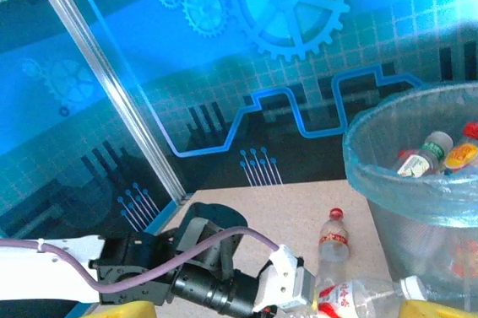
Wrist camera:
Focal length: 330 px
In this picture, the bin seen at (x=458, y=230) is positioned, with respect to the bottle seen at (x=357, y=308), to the right.
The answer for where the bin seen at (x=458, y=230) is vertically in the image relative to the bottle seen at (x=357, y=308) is up.
